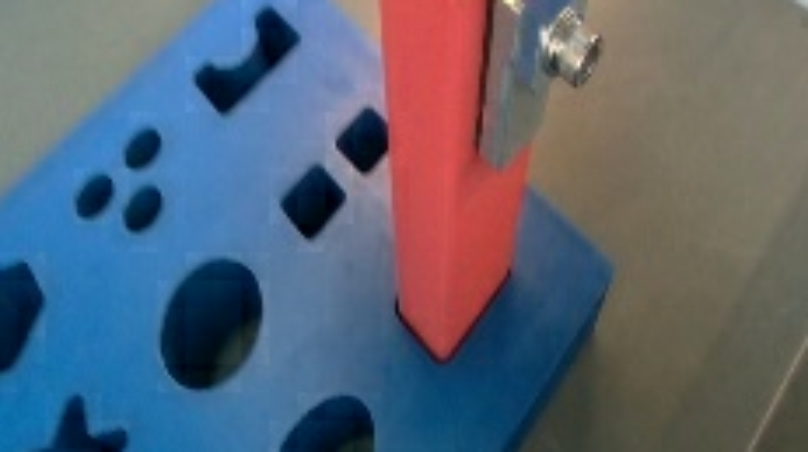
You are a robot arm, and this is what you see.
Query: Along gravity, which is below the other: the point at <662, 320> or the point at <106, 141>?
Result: the point at <662, 320>
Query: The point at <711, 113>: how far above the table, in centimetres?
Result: 0.0 cm
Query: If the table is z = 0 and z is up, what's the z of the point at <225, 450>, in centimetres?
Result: 5.0 cm
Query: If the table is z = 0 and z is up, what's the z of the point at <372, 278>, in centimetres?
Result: 4.9 cm
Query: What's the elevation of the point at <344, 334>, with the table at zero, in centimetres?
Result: 4.9 cm
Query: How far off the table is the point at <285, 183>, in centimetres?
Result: 4.9 cm
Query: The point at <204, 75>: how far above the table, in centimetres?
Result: 4.4 cm
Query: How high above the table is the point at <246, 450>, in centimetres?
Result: 5.0 cm
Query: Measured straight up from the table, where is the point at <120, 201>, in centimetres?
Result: 4.9 cm
